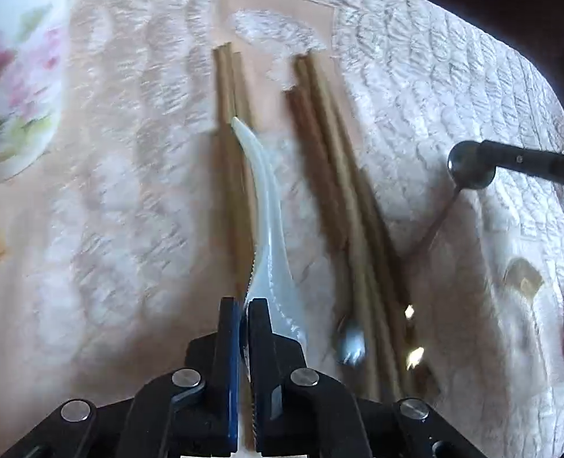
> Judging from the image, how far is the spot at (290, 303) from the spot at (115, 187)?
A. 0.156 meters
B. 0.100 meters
B
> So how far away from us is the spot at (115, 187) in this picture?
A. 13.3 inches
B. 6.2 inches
B
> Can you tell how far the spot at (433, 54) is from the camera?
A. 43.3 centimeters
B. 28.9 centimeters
B
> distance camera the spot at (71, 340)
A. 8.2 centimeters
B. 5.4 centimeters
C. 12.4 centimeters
C
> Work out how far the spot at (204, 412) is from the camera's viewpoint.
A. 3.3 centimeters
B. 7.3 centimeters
B
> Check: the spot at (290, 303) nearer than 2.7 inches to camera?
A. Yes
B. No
B
